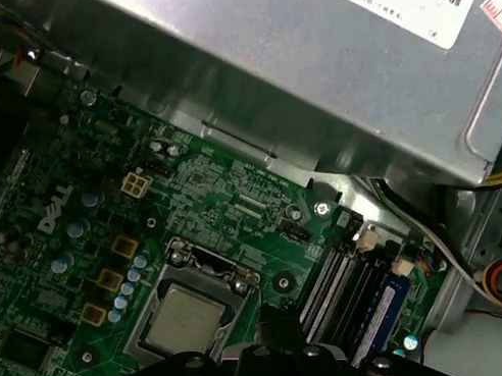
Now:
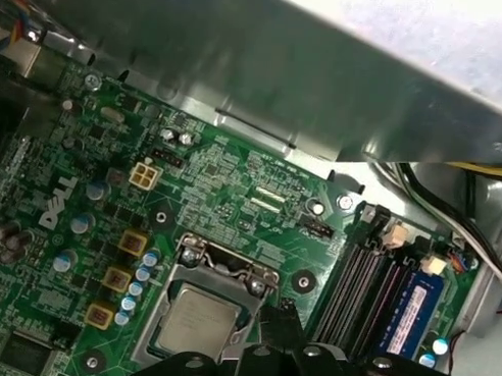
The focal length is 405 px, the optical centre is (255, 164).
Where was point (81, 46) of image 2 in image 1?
[76, 63]
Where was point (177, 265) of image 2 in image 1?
[166, 265]
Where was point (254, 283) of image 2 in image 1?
[237, 284]
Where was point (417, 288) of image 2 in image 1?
[387, 288]
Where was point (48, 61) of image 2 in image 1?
[46, 80]
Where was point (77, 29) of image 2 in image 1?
[72, 50]
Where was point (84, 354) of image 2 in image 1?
[79, 349]
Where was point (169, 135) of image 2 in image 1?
[158, 147]
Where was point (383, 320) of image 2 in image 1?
[356, 318]
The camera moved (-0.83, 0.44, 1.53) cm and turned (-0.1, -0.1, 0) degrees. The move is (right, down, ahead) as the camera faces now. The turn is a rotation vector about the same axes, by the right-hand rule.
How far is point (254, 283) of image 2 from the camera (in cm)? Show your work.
Same point in image 1: (237, 284)
Lens distortion: small
With the camera's turn undone = (237, 284) rotated by (0.1, 0.1, 0) degrees = (238, 283)
Shift in x = 238 - 254 = -16 px
Pixels from centre = 238 - 255 = -17 px
Depth = (focal length · move right - pixels from centre · move ahead) / shift = (405 · (-0.83) - (-17) · 1.53) / (-16) = (-336.15 - (-26.01)) / (-16) = -310.14 / (-16) = 19.4 cm
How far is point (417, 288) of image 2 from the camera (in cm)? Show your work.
Same point in image 1: (387, 288)
Lens distortion: small
With the camera's turn undone = (387, 288) rotated by (0.1, 0.1, 0) degrees = (388, 287)
Shift in x = 388 - 417 = -29 px
Pixels from centre = 388 - 255 = 133 px
Depth = (focal length · move right - pixels from centre · move ahead) / shift = (405 · (-0.83) - 133 · 1.53) / (-29) = (-336.15 - 203.49) / (-29) = -539.64 / (-29) = 18.6 cm
